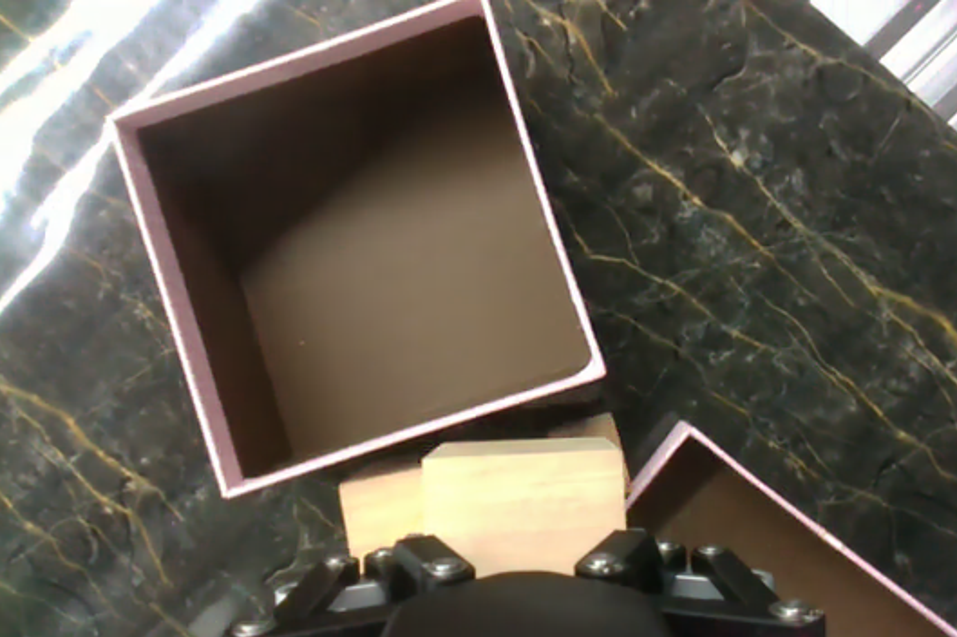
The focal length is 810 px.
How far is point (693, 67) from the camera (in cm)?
35.7
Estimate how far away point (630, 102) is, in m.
0.359
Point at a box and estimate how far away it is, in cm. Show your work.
Position in the image: (375, 306)
Edges: (165, 305), (541, 185)
Size in pixels = sqrt((541 - 165)**2 + (305 - 185)**2) = 395 px
True size ~ 15.9 cm
Distance = focal length * true size / size in pixels = 810 * 15.9 / 395 = 32.6 cm
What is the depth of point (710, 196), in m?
0.357
